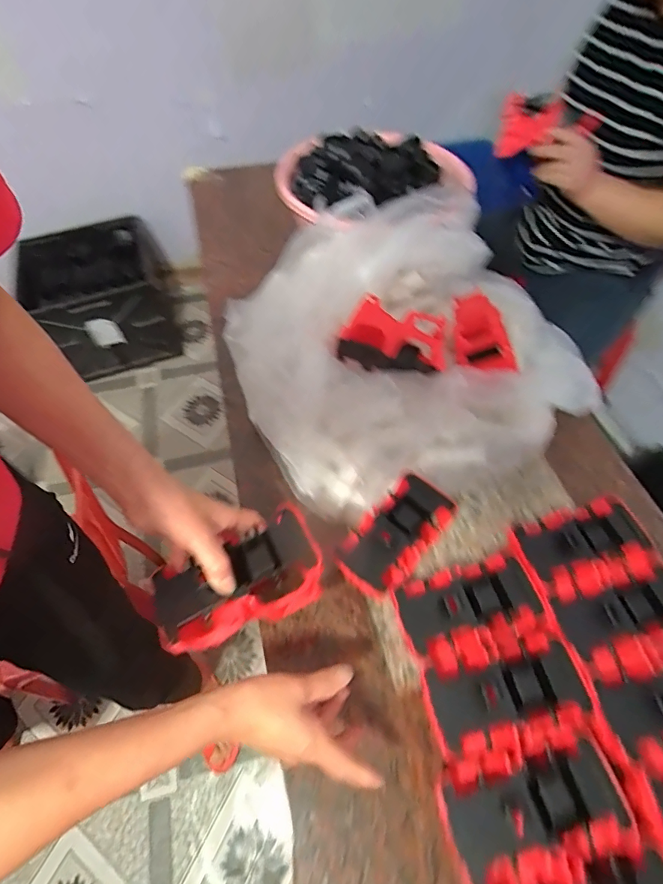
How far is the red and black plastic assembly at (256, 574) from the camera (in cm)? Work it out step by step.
Edge pixels: (158, 631), (320, 548)
Physical size ≈ 17.5 cm
Size in pixels = √((320 - 158)² + (631 - 548)²) = 182 px
Focal length ≈ 440 px
Distance from the camera = focal length × physical size / size in pixels = 440 × 17.5 / 182 = 42.3 cm
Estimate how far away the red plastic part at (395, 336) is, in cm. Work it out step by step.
Edge pixels: (340, 332), (445, 366)
Physical size ≈ 16.2 cm
Size in pixels = √((445 - 340)² + (366 - 332)²) = 110 px
Distance from the camera = focal length × physical size / size in pixels = 440 × 16.2 / 110 = 64.8 cm
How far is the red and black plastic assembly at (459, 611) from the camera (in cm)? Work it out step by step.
Edge pixels: (403, 633), (527, 576)
Physical size ≈ 14.9 cm
Size in pixels = √((527 - 403)² + (633 - 576)²) = 136 px
Distance from the camera = focal length × physical size / size in pixels = 440 × 14.9 / 136 = 48.2 cm
